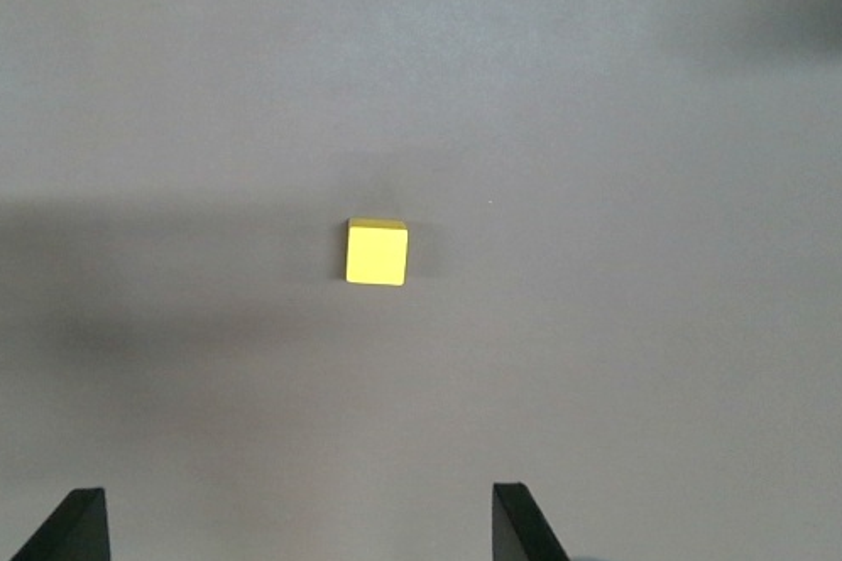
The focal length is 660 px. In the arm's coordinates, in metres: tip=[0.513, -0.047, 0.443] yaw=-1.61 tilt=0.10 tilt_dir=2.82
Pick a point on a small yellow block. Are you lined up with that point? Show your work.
Small yellow block: pixel (376, 244)
Where the gripper would land: (340, 221)
Gap right in the image ≈ 0.030 m
Gap up in the image ≈ -0.012 m
Image right, in the arm's axes = (cos(yaw), sin(yaw)) = (cos(-1.61), sin(-1.61)) = (-0.039, -0.999)
Image up, in the arm's axes = (-sin(yaw), cos(yaw)) = (0.999, -0.039)
Move = gap right × image right + gap up × image up = 0.030 × (-0.039, -0.999) + (-0.012) × (0.999, -0.039) = (-0.013, -0.030) m
New position = tip + move = (0.513, -0.047) + (-0.013, -0.030) = (0.500, -0.077) m
Distance to move = √((-0.013)² + (-0.030)²) = 0.033 m
Lined up (within 0.02 m)? 0.033 ≥ 0.02, so no
